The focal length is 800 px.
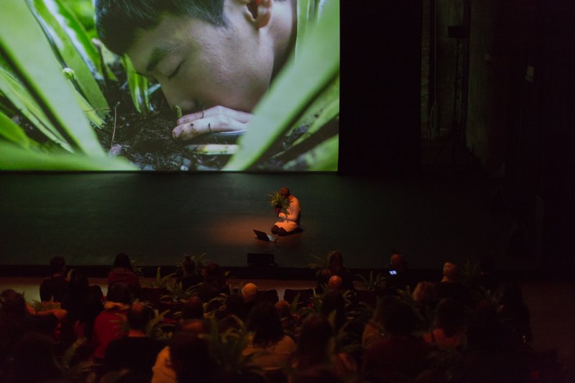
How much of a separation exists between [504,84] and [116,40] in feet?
21.2

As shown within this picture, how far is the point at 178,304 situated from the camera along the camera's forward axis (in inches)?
234

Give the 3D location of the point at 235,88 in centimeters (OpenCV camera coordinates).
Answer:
(-88, -175, 1355)

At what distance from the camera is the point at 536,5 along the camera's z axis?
8.66 m

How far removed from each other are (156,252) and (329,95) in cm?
560

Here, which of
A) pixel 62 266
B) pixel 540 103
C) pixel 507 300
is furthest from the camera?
pixel 540 103

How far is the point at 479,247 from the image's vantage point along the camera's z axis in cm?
920

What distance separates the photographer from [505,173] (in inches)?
438

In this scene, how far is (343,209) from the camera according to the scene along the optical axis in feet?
36.6

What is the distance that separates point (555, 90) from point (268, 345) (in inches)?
220

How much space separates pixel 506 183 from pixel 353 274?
3583mm

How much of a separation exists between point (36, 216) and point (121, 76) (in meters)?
3.70

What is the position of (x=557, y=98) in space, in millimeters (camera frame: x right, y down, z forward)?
(2797, -968, 8312)

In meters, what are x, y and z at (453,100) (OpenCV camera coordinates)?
(3.56, -1.95, 17.14)

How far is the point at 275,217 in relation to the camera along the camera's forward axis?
10.6 m

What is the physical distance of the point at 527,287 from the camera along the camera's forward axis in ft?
27.4

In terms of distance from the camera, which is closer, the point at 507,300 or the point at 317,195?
the point at 507,300

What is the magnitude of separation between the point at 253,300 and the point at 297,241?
4033 mm

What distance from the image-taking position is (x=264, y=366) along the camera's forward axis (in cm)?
384

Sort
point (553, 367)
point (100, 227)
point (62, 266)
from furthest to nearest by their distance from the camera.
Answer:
1. point (100, 227)
2. point (62, 266)
3. point (553, 367)

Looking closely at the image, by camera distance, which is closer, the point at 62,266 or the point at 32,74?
the point at 62,266

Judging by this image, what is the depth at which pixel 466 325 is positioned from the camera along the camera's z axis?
13.0ft

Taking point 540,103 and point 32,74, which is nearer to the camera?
point 540,103
